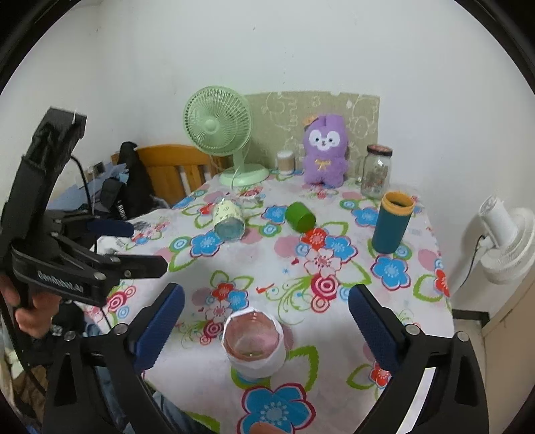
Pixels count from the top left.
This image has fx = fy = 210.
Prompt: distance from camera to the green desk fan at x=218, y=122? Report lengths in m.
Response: Roughly 0.484 meters from the viewpoint.

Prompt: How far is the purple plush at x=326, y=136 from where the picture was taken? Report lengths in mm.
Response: Depth: 530 millimeters.

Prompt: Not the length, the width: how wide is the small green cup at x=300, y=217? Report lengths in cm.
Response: 6.7 centimeters or so.

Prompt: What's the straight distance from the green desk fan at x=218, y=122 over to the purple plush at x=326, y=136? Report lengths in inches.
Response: I'd say 11.9 inches.

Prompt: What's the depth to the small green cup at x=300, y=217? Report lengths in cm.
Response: 39.2 centimeters.

